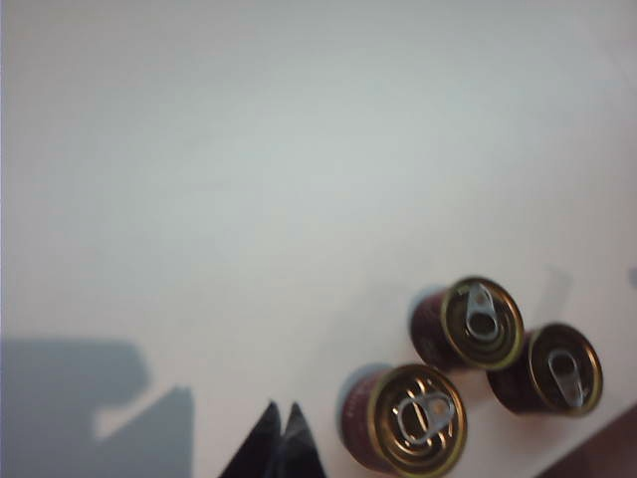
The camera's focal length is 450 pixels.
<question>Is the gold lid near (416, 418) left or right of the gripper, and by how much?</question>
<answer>Estimate: 5.2 cm right.</answer>
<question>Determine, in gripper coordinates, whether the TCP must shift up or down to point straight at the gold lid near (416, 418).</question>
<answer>It's down in the gripper's frame.</answer>
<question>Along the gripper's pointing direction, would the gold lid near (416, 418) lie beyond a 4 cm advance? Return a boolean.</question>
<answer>True</answer>
